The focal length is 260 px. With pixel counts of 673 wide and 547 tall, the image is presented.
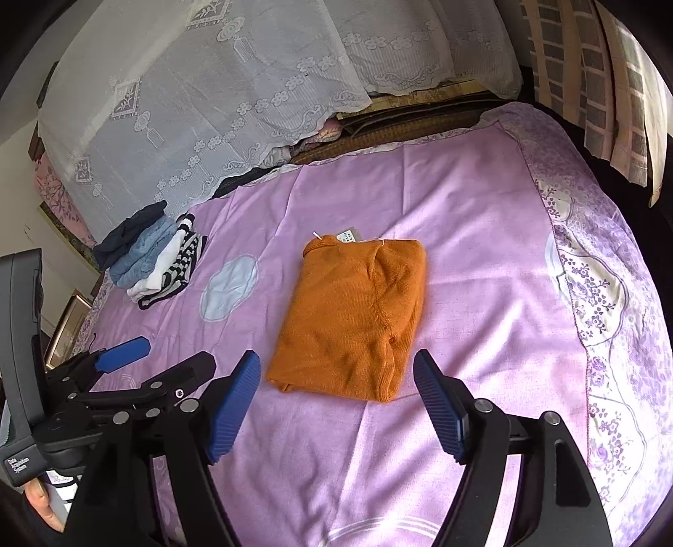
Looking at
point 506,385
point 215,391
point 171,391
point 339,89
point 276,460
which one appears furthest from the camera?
point 339,89

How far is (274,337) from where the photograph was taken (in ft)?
1.162

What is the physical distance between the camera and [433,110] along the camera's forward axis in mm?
530

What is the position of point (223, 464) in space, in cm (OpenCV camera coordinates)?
(-14.5, 22.5, 24.9)

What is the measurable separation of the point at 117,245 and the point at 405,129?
0.771 metres

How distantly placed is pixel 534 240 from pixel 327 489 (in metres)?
0.379

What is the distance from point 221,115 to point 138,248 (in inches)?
18.23

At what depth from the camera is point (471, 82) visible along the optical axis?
0.439 metres

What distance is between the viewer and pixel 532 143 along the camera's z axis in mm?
324

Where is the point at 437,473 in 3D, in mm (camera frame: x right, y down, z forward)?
(86, 162, 170)

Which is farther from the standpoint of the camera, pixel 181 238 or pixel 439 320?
pixel 181 238

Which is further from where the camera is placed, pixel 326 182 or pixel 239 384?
pixel 326 182

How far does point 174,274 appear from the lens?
531 millimetres

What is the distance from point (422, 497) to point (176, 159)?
1.047 metres

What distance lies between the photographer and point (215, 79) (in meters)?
0.505

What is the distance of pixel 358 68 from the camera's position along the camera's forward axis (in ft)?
1.543

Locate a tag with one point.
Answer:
[348,237]

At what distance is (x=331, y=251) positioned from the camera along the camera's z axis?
340 mm
